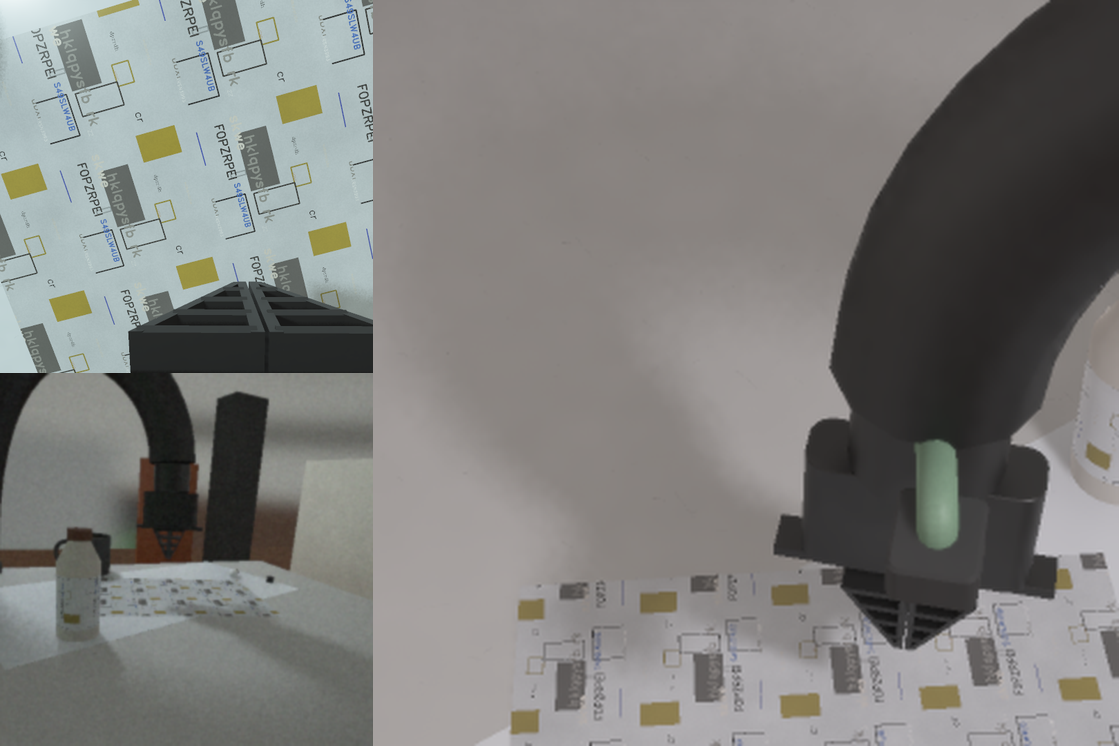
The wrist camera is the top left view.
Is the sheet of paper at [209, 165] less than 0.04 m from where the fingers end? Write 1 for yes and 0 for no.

0

